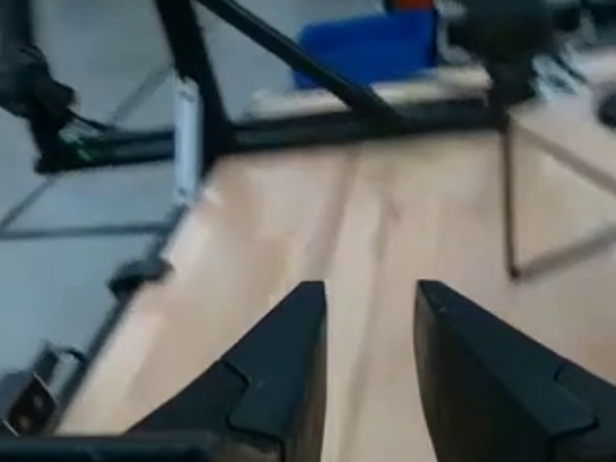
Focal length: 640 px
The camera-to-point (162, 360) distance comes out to 525mm.
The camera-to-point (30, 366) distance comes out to 489mm.
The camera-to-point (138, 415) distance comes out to 482mm.
